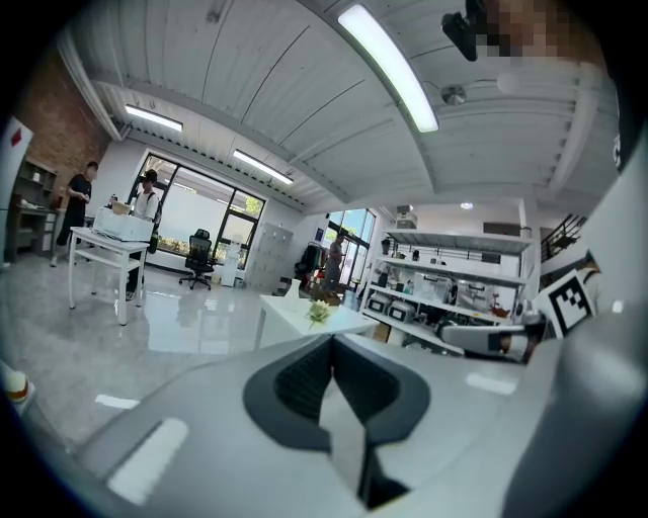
Quick one: the point at pixel [319, 312] nearer the lens than the surface at [416, 316]? (Y/N)
Answer: Y
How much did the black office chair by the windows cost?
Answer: The photo can't tell us what the chair cost.
From the camera's point of view, is the surface at [342, 316] more than 8.2 ft away? (Y/N)
Answer: N
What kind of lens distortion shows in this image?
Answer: It has a fisheye look, with curved lines and dark rounded corners.
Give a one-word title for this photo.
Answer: Workshop
